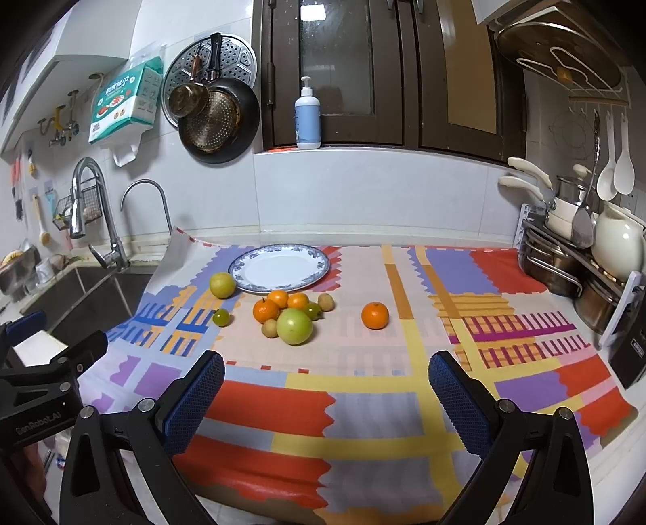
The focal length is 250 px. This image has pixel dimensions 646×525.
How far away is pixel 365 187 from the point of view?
553 mm

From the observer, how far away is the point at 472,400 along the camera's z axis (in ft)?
0.22

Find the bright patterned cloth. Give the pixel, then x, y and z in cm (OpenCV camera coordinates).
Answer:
[363, 408], at (4.0, 14.3, 24.5)

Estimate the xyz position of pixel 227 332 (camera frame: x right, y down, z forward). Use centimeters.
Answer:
(-15.3, 8.4, 35.7)

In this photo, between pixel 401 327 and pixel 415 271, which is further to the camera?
pixel 415 271

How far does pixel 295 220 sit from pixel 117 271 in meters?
0.61

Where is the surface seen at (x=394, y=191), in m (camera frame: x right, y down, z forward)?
(0.161, -0.205, 0.550)

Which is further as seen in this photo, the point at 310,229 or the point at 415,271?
the point at 310,229

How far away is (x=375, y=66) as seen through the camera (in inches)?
17.53

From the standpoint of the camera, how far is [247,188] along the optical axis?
0.57m

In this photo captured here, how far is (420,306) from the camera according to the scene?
16.00 inches

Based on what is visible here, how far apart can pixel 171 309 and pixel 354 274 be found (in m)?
0.37

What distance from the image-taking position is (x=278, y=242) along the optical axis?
62.5 cm

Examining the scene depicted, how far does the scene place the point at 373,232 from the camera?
59.7 cm

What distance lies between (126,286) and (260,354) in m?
0.52

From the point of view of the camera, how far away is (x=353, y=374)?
0.29 metres

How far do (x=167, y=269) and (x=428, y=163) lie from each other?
2.237 feet

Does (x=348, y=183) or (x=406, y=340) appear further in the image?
(x=348, y=183)
